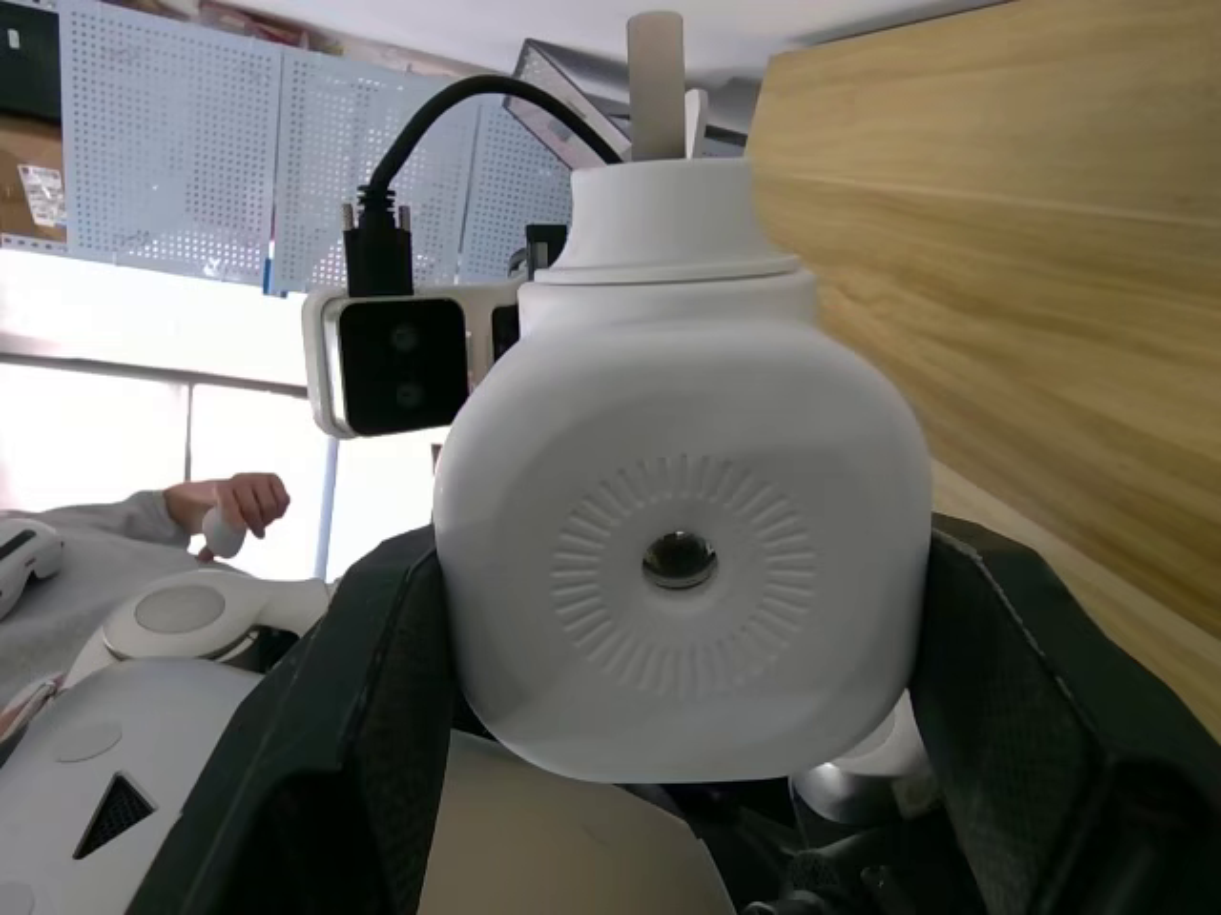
How wide must the gripper open to fit around the bottle @ (683, 496)?
A: 9.7 cm B: 17.2 cm C: 5.5 cm
Answer: C: 5.5 cm
What's the distance from my viewpoint to the bottle @ (683, 496)?
A: 4.9 cm B: 8.2 cm
Answer: B: 8.2 cm
